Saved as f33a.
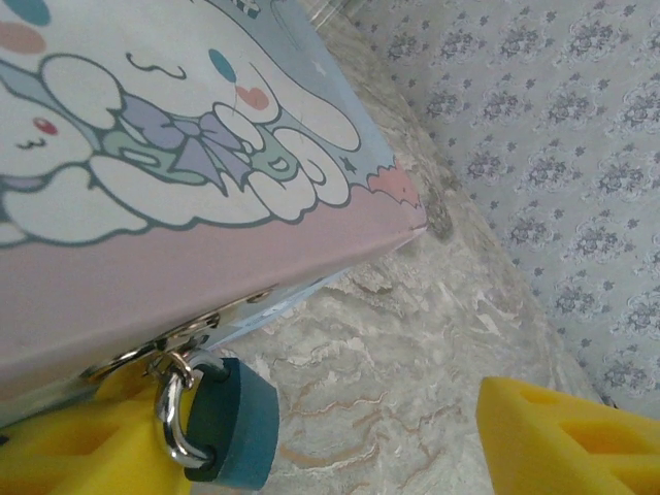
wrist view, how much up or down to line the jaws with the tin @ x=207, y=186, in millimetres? Offset is 54 millimetres up.
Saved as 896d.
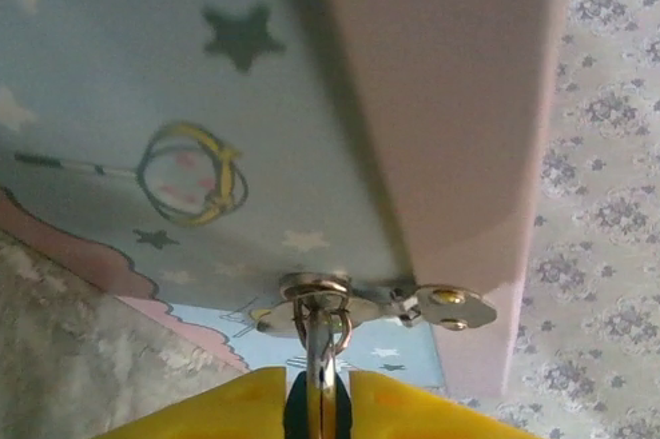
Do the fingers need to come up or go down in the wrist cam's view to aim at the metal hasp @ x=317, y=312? Direction: up.
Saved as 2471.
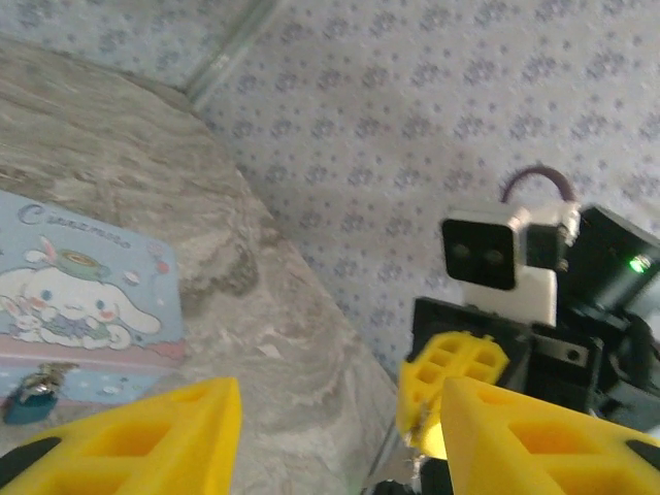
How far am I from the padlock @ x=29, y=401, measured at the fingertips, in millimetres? Looks like 278 millimetres.
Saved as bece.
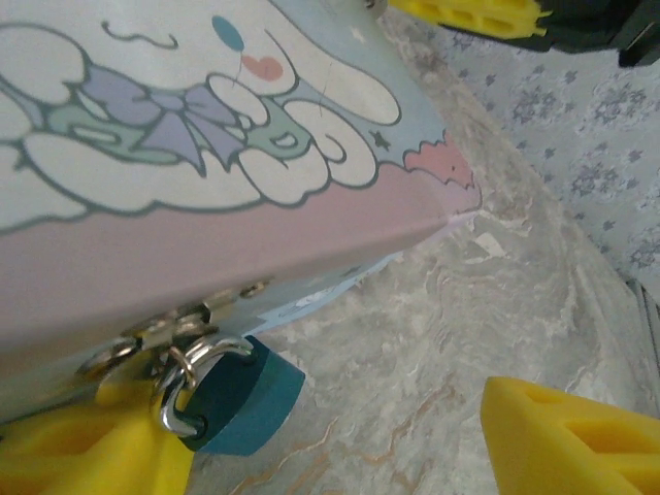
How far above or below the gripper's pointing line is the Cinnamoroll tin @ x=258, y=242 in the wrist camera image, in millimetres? Roughly 50 millimetres up.
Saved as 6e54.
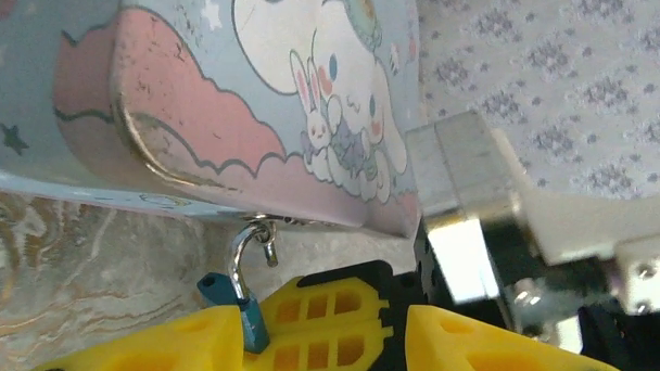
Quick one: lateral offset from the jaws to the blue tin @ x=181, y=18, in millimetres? Estimate: 24 millimetres left.
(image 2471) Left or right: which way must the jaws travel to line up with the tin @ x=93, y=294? Going by the photo, left.
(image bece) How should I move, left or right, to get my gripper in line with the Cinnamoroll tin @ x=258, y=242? The Cinnamoroll tin @ x=258, y=242? left.
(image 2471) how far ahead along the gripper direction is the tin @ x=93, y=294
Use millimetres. 181 millimetres.
